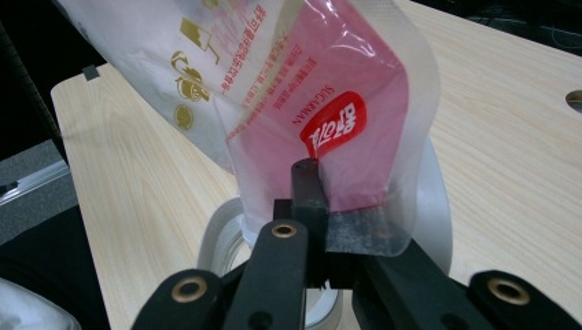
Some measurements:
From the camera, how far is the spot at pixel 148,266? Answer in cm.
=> 26.6 cm
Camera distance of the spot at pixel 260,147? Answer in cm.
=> 12.2 cm
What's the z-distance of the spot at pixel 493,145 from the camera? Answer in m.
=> 0.308 m
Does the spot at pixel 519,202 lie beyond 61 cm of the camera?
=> no
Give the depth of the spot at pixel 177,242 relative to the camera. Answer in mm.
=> 278 mm
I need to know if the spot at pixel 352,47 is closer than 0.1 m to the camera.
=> yes
